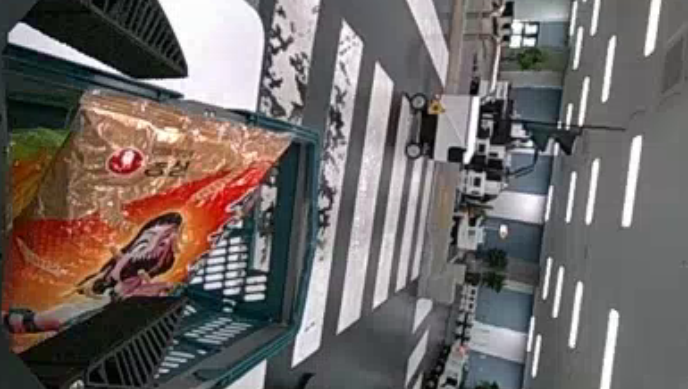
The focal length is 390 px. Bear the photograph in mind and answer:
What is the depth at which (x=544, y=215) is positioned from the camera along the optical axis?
13354mm

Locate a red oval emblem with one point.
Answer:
[125, 161]

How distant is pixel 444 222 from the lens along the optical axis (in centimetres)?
725.0

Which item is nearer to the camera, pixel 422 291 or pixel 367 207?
pixel 367 207

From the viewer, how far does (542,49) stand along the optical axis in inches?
501.32

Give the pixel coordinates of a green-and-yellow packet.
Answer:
(34, 150)

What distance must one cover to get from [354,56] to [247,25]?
92.29 inches

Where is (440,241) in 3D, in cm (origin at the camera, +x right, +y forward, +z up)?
(175.0, 715.0, -86.2)

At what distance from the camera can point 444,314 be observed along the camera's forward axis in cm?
1083.8

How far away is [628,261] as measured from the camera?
511.9 cm

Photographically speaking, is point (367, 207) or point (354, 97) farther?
point (367, 207)

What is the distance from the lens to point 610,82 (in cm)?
714.2

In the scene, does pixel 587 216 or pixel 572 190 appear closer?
pixel 587 216

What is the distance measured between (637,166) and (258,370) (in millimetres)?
5507

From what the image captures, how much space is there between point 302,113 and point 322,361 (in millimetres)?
1876

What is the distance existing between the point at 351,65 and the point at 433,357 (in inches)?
358.60

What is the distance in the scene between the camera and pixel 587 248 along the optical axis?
7.366 metres

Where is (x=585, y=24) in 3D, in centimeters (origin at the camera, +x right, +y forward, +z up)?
(650.3, 1051.6, 462.0)

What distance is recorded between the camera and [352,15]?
258.8 cm
